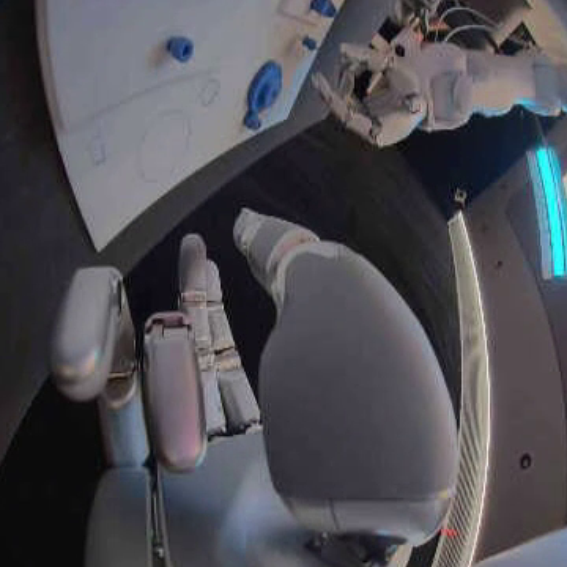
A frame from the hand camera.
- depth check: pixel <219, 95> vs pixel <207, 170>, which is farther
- pixel <207, 170>
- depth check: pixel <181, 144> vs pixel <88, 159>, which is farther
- pixel <181, 144>
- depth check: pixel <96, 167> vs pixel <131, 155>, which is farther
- pixel <131, 155>
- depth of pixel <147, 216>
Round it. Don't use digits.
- twenty-two centimetres
